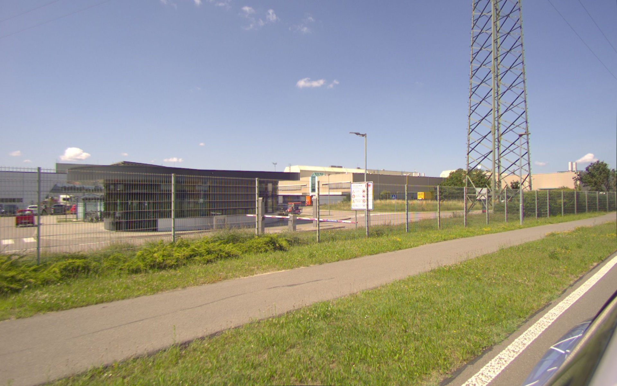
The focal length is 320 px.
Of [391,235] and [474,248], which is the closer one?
[474,248]

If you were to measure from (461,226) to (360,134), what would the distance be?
7.92 meters

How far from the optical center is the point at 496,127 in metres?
28.1

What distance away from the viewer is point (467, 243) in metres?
10.4

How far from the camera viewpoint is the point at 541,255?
778 cm

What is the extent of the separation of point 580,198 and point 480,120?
1073 centimetres

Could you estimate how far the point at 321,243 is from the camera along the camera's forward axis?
34.4 feet

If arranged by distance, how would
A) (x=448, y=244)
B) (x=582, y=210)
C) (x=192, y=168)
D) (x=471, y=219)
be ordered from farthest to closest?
(x=582, y=210) > (x=192, y=168) > (x=471, y=219) > (x=448, y=244)

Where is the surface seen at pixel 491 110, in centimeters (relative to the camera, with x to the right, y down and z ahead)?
(1673, -676, 2856)

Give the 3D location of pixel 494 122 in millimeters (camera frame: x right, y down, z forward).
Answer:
(16773, -5705, 28141)

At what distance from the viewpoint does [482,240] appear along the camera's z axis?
10.9 meters

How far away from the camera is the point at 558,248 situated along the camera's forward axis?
858cm

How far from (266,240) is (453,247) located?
18.5ft

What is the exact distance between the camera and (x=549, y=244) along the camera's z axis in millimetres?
9592

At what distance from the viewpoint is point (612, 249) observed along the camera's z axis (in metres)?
8.49

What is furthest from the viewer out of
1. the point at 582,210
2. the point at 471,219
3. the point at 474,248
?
the point at 582,210

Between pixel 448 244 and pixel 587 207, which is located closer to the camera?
pixel 448 244

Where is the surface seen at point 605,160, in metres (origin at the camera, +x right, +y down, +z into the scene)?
(33.41, -3.04, 35.39)

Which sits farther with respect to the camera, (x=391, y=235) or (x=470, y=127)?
(x=470, y=127)

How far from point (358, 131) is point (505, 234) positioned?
930 cm

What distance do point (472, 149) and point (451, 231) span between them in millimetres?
21523

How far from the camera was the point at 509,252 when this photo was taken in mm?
8245

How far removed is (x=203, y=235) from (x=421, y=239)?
23.9 ft
